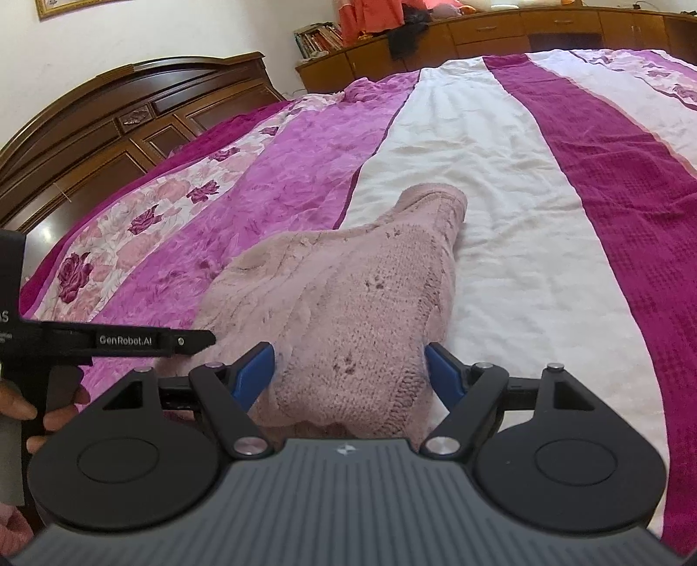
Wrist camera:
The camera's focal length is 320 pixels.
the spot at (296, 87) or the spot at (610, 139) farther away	The spot at (296, 87)
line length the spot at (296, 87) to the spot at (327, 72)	10.4 inches
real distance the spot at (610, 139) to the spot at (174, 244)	29.4 inches
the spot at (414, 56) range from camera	73.3 inches
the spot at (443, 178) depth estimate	15.5 inches
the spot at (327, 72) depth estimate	83.8 inches
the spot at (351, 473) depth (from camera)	1.9 inches
